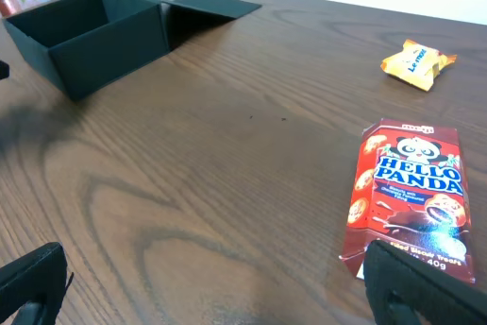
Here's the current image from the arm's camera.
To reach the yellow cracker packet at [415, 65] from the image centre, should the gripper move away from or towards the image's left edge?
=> Away from
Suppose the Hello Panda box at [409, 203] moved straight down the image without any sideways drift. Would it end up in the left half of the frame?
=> No
